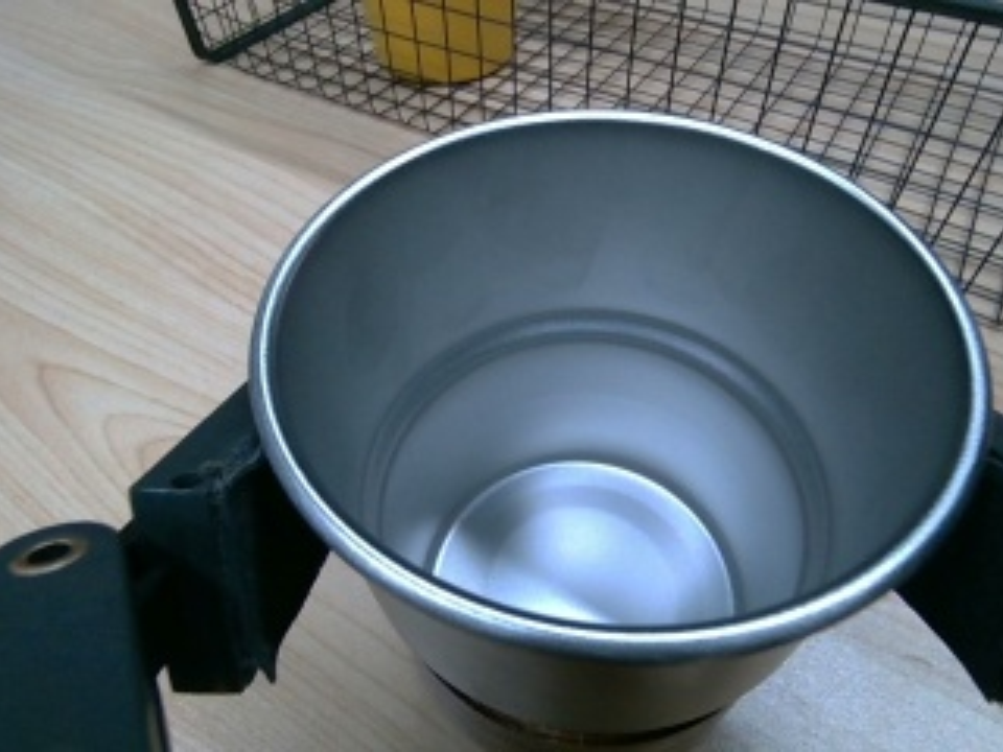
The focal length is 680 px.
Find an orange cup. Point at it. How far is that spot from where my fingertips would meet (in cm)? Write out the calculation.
Where the fingertips would meet: at (588, 415), depth ≈ 11.2 cm
Orange cup: at (440, 36), depth ≈ 26.2 cm
Forward = object depth - fingertip depth = 26.2 - 11.2 = 15.0 cm
Right of the fingertips ≈ -4.5 cm
Down from the fingertips ≈ -13.8 cm
Straight-line distance = √(forward² + right² + down²) = √(15.0² + (-4.5)² + (-13.8)²) = 20.9 cm
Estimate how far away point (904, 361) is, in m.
0.08
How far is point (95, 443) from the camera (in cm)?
17.0
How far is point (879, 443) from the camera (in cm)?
8.2
